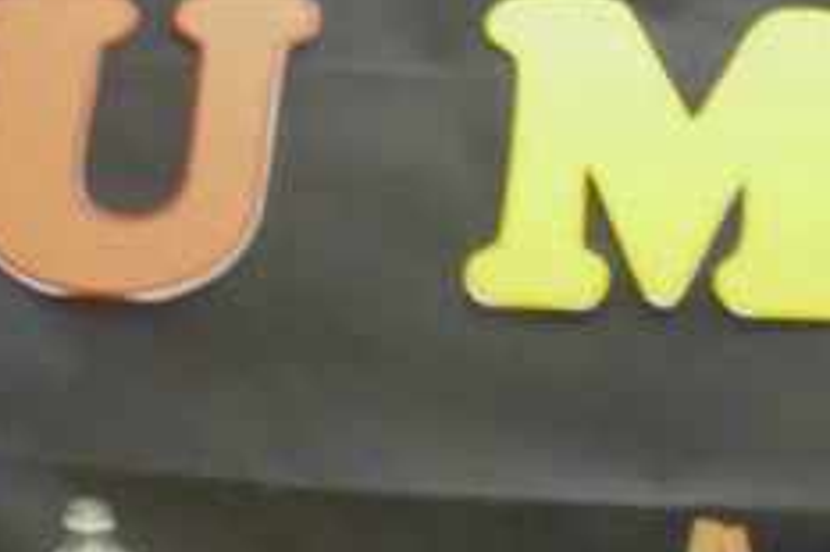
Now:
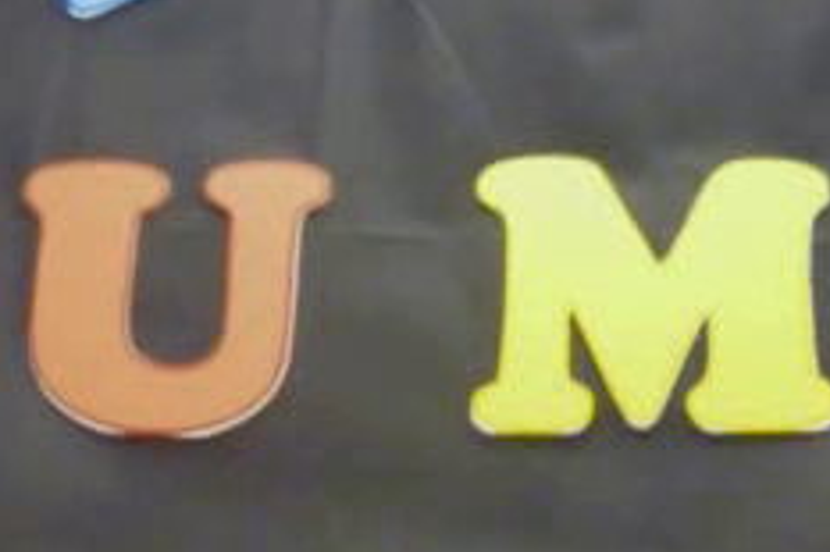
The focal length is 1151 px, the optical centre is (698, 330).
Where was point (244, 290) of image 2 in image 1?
[213, 132]
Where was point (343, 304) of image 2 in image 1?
[326, 151]
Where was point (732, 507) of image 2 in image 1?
[760, 404]
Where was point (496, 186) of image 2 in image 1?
[509, 24]
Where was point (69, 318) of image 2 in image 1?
[15, 161]
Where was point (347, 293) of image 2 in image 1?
[331, 139]
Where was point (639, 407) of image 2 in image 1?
[660, 282]
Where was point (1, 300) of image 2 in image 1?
out of view
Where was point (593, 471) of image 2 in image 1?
[603, 354]
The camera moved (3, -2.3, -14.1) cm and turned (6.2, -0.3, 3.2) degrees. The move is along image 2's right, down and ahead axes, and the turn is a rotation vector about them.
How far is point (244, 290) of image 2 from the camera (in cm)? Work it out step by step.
In image 1: (213, 132)
Lens distortion: too large to triangulate
Estimated depth ≈ 103.8 cm
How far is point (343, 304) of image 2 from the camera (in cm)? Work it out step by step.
In image 1: (326, 151)
Lens distortion: too large to triangulate
Estimated depth ≈ 104.8 cm
